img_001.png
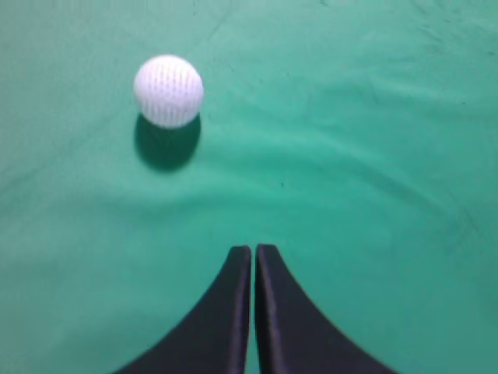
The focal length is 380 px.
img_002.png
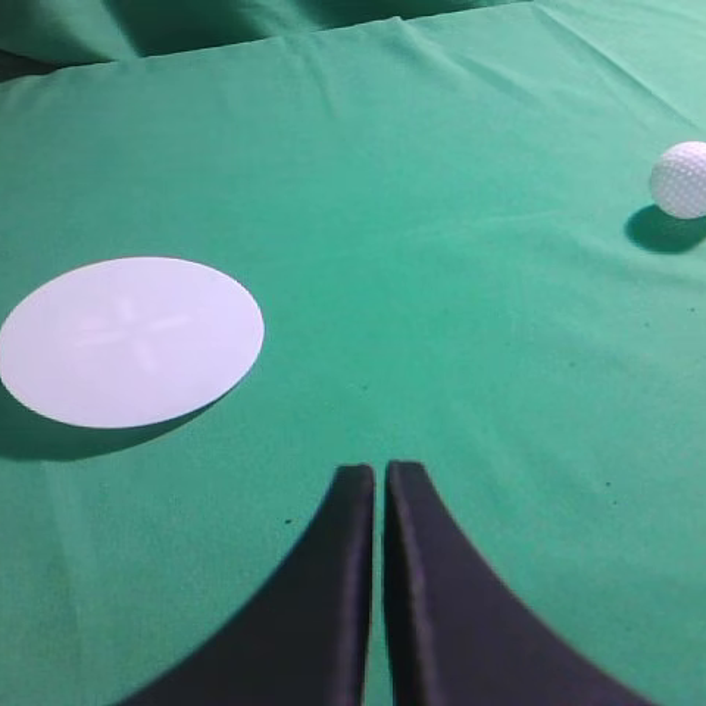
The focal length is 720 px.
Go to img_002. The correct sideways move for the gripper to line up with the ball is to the right.
